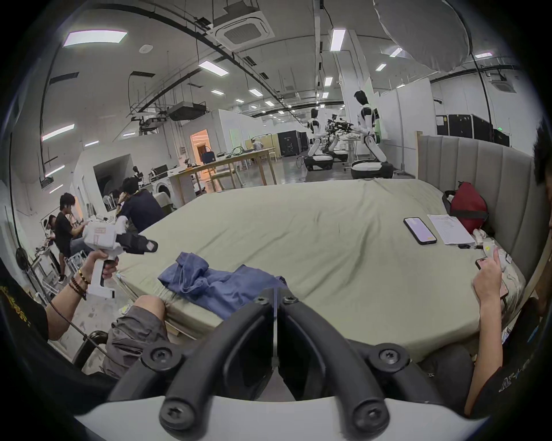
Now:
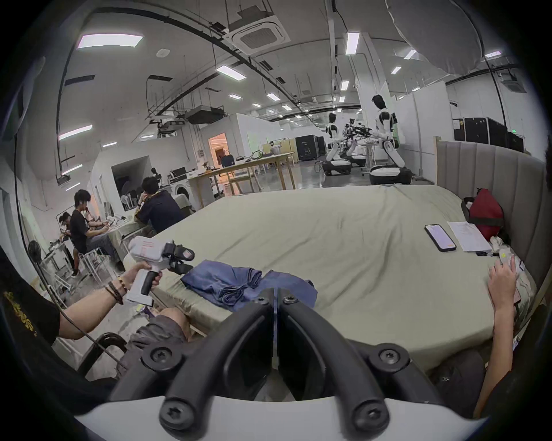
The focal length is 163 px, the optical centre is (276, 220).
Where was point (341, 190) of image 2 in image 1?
[320, 184]
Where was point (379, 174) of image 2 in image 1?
[360, 169]
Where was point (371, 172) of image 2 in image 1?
[352, 167]
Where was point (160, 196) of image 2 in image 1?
[140, 195]
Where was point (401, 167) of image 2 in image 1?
[382, 161]
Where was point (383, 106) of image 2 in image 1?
[365, 102]
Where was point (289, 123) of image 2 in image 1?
[271, 119]
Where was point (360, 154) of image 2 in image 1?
[342, 149]
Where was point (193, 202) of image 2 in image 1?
[174, 200]
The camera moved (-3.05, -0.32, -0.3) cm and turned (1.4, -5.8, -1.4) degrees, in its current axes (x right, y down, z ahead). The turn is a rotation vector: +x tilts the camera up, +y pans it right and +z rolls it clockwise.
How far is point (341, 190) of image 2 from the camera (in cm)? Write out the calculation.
Same point in image 1: (320, 184)
Lens distortion: small
Without the rotation = (320, 184) rotated by (-1.4, 5.8, 1.4) degrees = (339, 188)
Shift in x = 339 - 341 = -2 px, too small to triangulate
Depth ≈ 109.1 cm
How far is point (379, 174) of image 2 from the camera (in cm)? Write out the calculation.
Same point in image 1: (360, 169)
Lens distortion: too large to triangulate
Depth ≈ 212.7 cm
